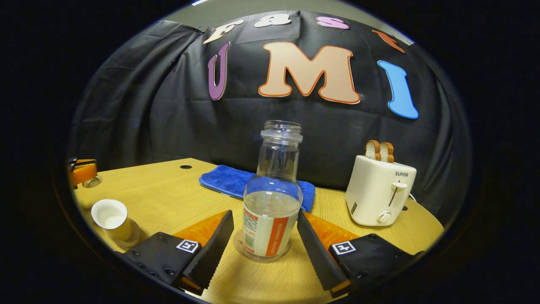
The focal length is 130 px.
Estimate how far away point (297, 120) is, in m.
0.44
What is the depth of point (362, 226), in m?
0.21
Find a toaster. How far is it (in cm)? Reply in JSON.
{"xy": [381, 182], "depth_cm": 18.4}
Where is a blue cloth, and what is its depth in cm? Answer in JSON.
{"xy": [225, 180], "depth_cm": 38.9}
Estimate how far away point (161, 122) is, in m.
0.65
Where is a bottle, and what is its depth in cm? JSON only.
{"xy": [272, 192], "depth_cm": 11.3}
